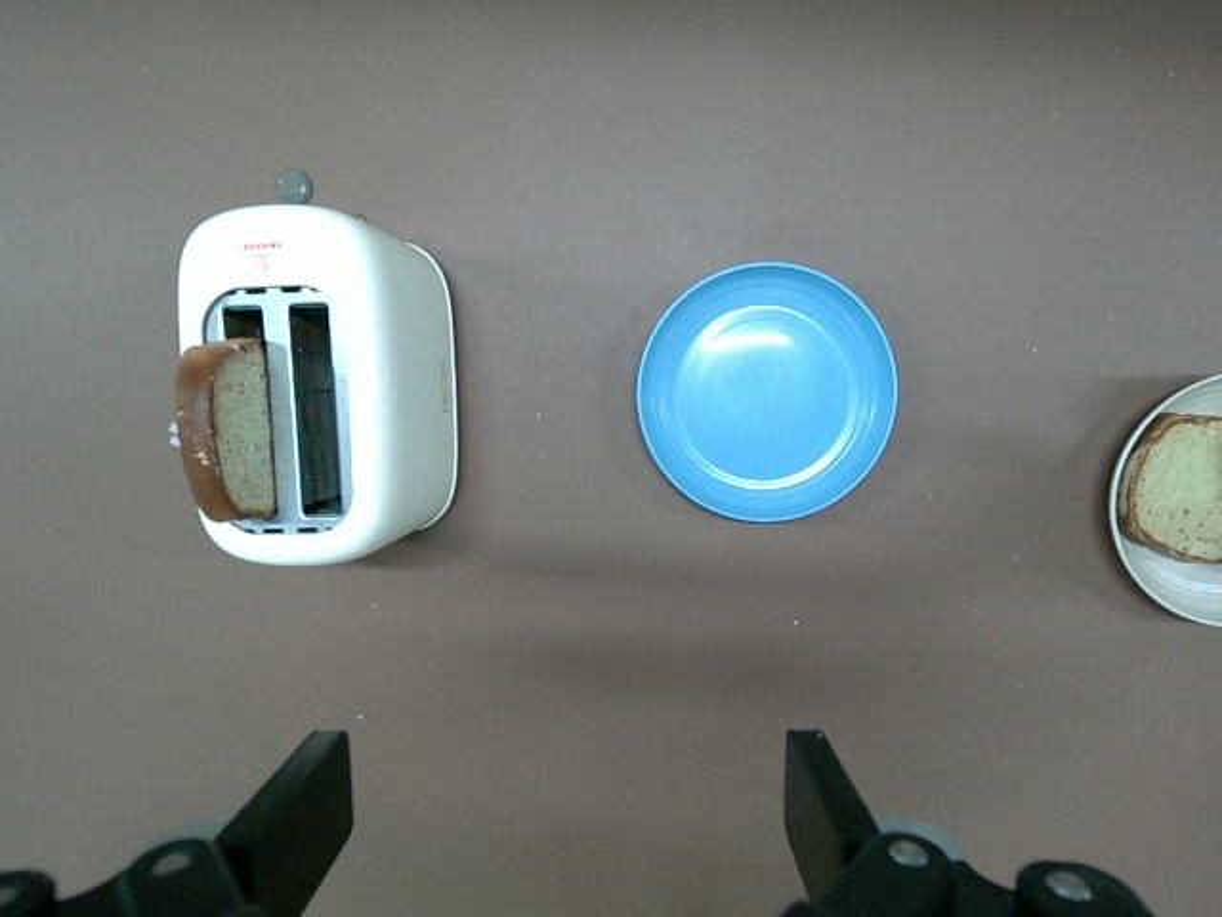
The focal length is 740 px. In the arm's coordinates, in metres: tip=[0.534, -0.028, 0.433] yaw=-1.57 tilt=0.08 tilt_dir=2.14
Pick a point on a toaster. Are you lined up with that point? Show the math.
Toaster: pixel (346, 300)
Going straight down, the gripper lands at: (642, 472)
Gap right in the image ~ -0.169 m
Gap up in the image ~ 0.126 m
Image right, in the arm's axes = (cos(yaw), sin(yaw)) = (cos(-1.57), sin(-1.57)) = (0.001, -1.000)
Image up, in the arm's axes = (-sin(yaw), cos(yaw)) = (1.000, 0.001)
Move = gap right * image right + gap up * image up = -0.169 * (0.001, -1.000) + 0.126 * (1.000, 0.001) = (0.126, 0.169) m
Goal = tip + move = (0.534, -0.028) + (0.126, 0.169) = (0.660, 0.141) m
Length of the move = sqrt(0.126**2 + 0.169**2) = 0.211 m
Lined up (within 0.02 m)? 0.211 >= 0.02, so no
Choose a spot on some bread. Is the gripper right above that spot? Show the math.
Bread: pixel (222, 411)
Going straight down, the gripper lands at: (642, 472)
Gap right in the image ~ -0.221 m
Gap up in the image ~ 0.064 m
Image right, in the arm's axes = (cos(yaw), sin(yaw)) = (cos(-1.57), sin(-1.57)) = (0.001, -1.000)
Image up, in the arm's axes = (-sin(yaw), cos(yaw)) = (1.000, 0.001)
Move = gap right * image right + gap up * image up = -0.221 * (0.001, -1.000) + 0.064 * (1.000, 0.001) = (0.064, 0.221) m
Goal = tip + move = (0.534, -0.028) + (0.064, 0.221) = (0.598, 0.193) m
Length of the move = sqrt(0.064**2 + 0.221**2) = 0.230 m
Lined up (within 0.02 m)? 0.230 >= 0.02, so no
